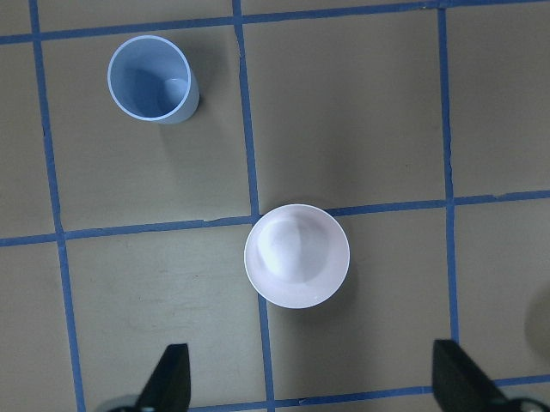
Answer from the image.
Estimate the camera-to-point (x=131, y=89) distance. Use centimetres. Roughly 43.0 centimeters.
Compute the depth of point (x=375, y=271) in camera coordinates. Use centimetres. Roughly 49.8 centimeters.
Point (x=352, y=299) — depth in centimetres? Roughly 50.0 centimeters.
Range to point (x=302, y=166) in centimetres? Roughly 48.7 centimeters.
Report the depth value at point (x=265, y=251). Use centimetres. Roughly 49.1 centimeters.
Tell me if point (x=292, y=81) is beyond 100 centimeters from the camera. No.
